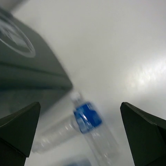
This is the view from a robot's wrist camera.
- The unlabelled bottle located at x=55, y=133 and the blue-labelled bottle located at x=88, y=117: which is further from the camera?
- the unlabelled bottle
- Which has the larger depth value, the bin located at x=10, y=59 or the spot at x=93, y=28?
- the spot at x=93, y=28
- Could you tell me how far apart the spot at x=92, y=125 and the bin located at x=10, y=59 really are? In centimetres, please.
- around 24.6 cm
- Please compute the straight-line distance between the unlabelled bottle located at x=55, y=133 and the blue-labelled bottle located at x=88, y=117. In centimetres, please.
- around 16.4 cm
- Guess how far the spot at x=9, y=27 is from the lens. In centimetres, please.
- around 31.3 cm
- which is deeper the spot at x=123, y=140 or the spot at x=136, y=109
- the spot at x=123, y=140
